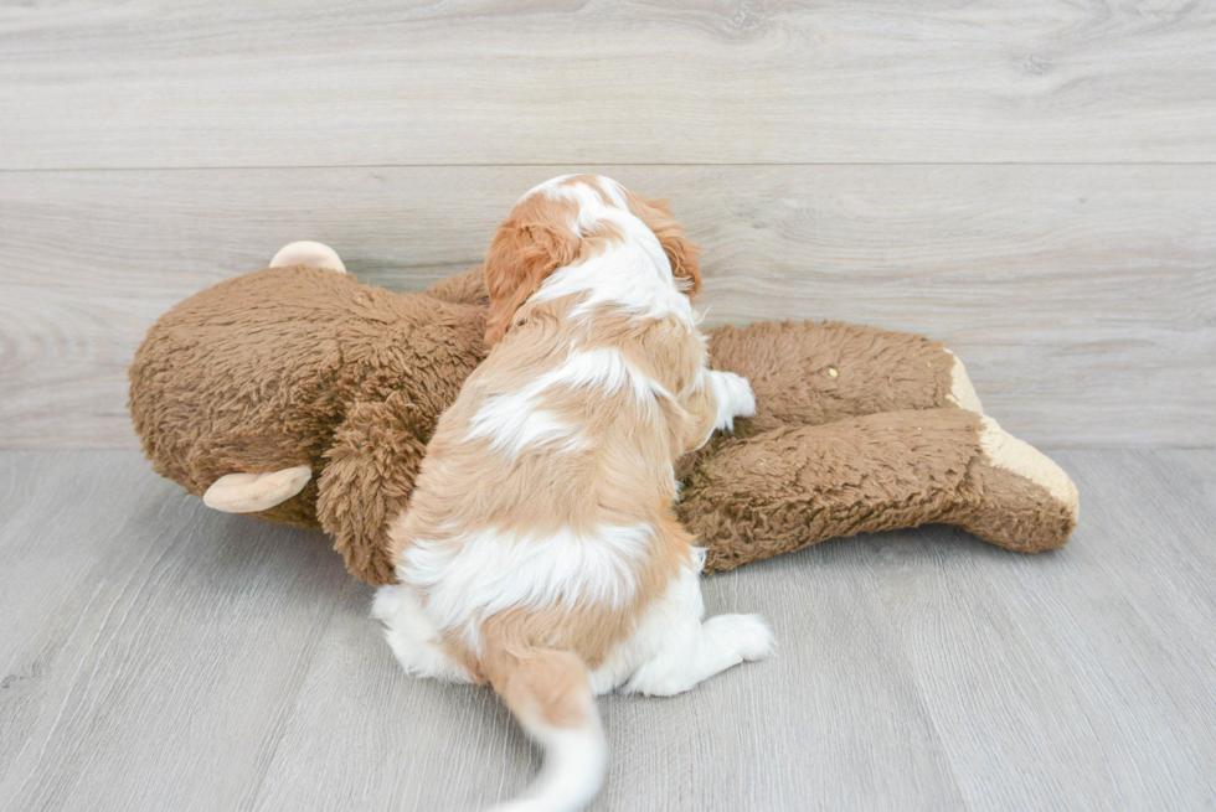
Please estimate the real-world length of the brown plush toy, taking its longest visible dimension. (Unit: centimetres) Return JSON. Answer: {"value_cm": 51.0}
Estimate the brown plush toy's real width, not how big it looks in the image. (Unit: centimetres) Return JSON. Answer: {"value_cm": 17.2}
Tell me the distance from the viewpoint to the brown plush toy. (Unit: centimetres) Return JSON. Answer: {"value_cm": 60.0}
